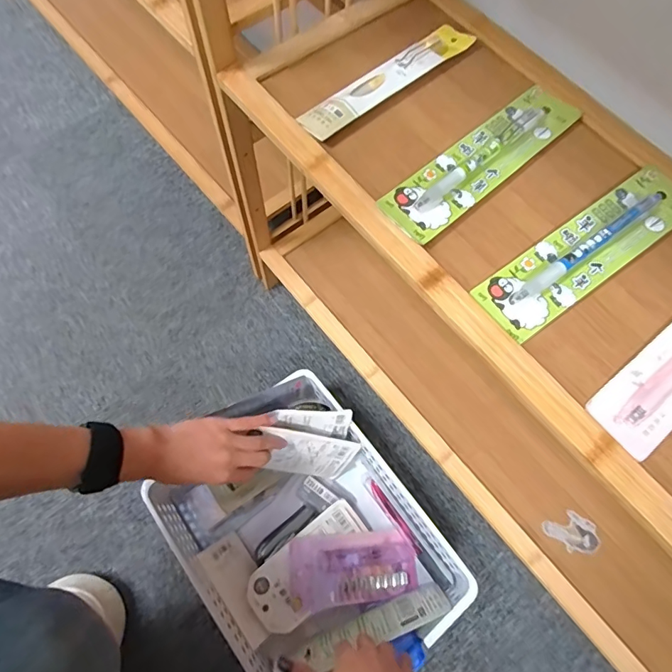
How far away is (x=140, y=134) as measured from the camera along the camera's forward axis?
0.829 m

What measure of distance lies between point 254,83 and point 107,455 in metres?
0.347

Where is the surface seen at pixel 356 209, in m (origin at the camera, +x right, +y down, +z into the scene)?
(0.015, -0.091, 0.338)

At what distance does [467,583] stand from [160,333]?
1.757 ft

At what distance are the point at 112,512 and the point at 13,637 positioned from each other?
1.366 ft

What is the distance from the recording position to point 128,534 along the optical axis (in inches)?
23.90

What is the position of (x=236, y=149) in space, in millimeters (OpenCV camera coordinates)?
(-99, -187, 468)

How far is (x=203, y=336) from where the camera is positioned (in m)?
0.711

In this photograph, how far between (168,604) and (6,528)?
0.236 meters

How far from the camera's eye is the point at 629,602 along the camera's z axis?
0.501m

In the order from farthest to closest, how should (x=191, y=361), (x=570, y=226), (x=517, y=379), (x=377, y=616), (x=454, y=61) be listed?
(x=191, y=361)
(x=377, y=616)
(x=454, y=61)
(x=570, y=226)
(x=517, y=379)

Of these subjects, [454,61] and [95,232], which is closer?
[454,61]

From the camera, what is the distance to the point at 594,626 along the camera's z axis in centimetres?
49.2

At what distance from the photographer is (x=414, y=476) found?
2.119 feet

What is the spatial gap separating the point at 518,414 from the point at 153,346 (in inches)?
20.44

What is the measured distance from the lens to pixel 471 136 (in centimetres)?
36.9

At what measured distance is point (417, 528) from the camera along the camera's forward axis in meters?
0.582

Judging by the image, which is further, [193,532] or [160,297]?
[160,297]

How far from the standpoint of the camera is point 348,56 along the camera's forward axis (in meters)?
0.403

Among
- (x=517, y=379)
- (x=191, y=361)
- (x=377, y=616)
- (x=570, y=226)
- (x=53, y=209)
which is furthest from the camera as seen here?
(x=53, y=209)

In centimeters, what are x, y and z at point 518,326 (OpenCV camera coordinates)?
(12.3, -0.6, 31.5)

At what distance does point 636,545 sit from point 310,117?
0.561 m
